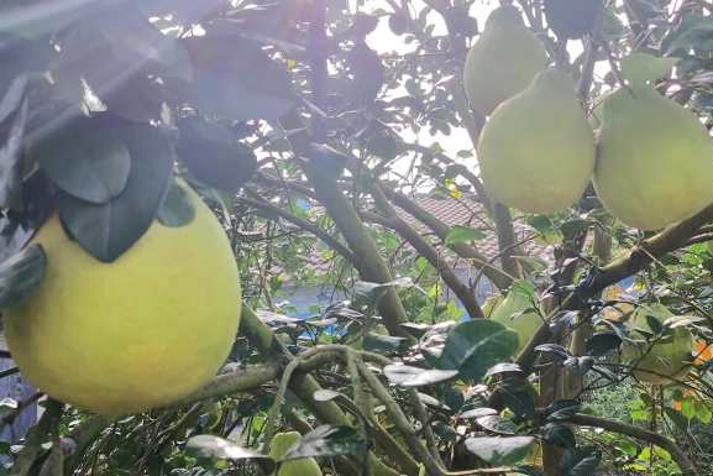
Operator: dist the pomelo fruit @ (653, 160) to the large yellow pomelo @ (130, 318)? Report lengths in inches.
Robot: It comes to 23.6 inches.
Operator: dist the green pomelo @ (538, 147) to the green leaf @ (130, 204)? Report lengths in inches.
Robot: It comes to 20.1 inches.
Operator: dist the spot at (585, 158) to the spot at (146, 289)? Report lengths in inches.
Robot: It comes to 21.8 inches.
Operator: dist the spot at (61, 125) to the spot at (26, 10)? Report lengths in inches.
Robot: It comes to 3.5 inches.
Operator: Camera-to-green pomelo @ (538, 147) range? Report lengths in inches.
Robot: 46.8 inches, roughly.
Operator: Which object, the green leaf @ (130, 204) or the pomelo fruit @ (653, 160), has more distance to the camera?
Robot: The pomelo fruit, it's more distant.
